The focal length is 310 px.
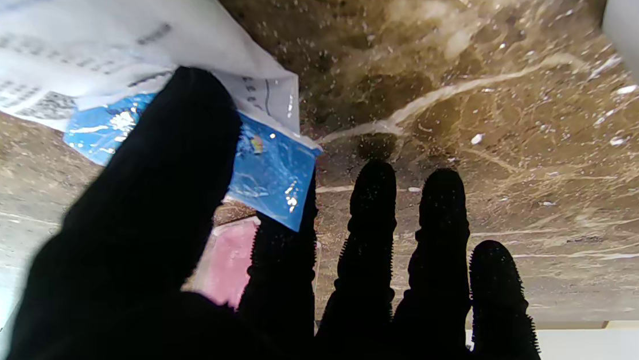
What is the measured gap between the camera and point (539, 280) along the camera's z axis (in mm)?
250

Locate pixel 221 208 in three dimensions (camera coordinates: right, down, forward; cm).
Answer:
(-6.1, 1.8, 19.7)

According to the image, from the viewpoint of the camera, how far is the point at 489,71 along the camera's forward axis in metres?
0.094

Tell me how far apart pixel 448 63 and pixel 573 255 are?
0.191 meters

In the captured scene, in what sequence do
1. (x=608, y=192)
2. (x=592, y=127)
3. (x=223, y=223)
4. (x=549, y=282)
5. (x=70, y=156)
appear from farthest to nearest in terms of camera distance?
(x=549, y=282) > (x=223, y=223) > (x=70, y=156) > (x=608, y=192) > (x=592, y=127)

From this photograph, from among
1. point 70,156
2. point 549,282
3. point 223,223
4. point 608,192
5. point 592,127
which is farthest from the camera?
point 549,282

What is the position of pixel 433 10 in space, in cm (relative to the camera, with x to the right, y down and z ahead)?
(3.0, -4.5, 8.1)

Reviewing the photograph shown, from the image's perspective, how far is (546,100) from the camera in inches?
3.97

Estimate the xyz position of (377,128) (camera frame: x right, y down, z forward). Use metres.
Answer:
(0.023, -0.020, 0.121)

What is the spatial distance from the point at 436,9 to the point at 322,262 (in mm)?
219

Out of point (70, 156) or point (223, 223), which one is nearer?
point (70, 156)

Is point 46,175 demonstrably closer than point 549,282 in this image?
Yes

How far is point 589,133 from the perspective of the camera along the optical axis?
0.110 metres

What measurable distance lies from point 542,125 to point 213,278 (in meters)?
0.187

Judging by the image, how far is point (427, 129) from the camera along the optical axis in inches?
4.67

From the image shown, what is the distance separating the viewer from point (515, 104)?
0.340 feet

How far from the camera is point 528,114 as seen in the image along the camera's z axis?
106 millimetres

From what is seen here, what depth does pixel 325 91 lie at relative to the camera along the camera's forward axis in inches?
4.27

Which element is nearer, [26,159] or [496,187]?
[496,187]

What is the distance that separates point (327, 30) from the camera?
9.0cm

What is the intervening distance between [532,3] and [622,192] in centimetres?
11.8
